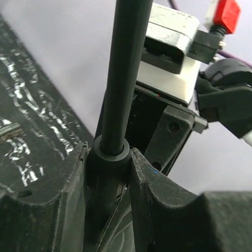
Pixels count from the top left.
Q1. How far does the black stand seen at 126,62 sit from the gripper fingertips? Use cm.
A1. 7.8

